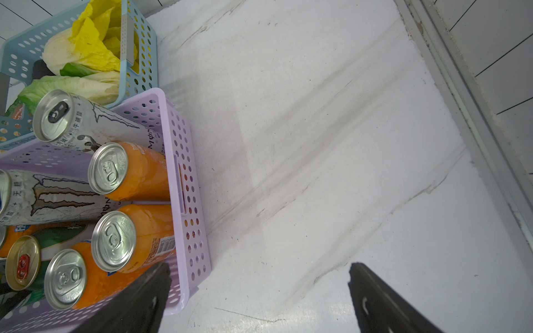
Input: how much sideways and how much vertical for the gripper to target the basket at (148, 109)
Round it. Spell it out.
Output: left seven inches / up one inch
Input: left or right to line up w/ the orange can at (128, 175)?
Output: left
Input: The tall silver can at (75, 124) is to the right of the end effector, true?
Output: no
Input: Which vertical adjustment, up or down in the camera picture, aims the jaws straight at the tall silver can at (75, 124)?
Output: up
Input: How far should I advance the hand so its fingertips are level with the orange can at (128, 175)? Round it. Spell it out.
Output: four inches
